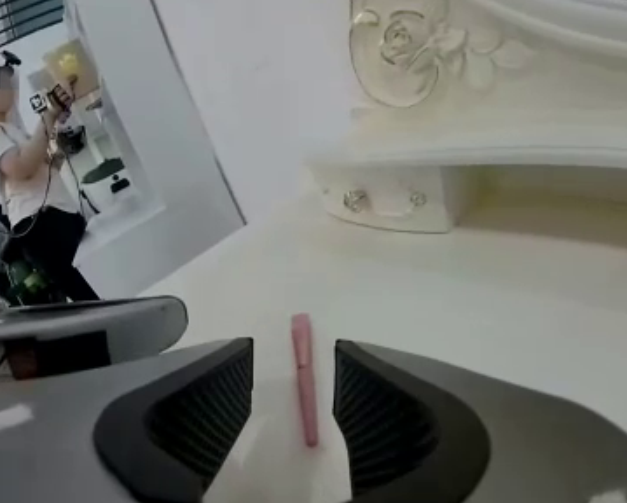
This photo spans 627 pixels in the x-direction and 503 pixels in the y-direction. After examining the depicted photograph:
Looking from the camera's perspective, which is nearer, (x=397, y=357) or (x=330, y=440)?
(x=397, y=357)

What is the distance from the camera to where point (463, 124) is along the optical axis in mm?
256

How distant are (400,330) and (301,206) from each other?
27.6 cm

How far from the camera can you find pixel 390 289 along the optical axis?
0.213 m

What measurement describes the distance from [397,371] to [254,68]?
1.962ft

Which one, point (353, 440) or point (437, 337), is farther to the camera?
point (437, 337)

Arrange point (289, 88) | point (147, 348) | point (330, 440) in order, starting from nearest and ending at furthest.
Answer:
point (147, 348), point (330, 440), point (289, 88)

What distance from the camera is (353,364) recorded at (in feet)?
0.308

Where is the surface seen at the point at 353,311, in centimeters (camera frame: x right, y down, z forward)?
(3.2, 4.8, 20.6)

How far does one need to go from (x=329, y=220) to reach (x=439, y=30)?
10.20 inches

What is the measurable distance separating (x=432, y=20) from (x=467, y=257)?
24.6cm

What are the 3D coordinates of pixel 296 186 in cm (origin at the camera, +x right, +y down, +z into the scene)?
(-4.2, -15.8, 62.1)

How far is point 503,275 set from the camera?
18.4 cm

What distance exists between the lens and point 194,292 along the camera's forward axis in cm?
29.3

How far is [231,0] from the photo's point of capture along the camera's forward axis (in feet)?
1.254

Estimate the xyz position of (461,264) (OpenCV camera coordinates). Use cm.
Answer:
(12.5, 1.3, 20.8)

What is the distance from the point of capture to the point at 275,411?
6.03 inches

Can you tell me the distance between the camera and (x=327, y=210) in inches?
13.76

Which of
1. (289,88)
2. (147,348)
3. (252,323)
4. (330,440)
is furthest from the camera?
(289,88)

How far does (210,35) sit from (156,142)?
16.00 inches

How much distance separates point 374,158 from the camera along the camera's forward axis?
0.225 meters

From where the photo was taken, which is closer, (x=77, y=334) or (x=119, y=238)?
(x=77, y=334)

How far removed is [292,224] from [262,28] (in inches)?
14.97
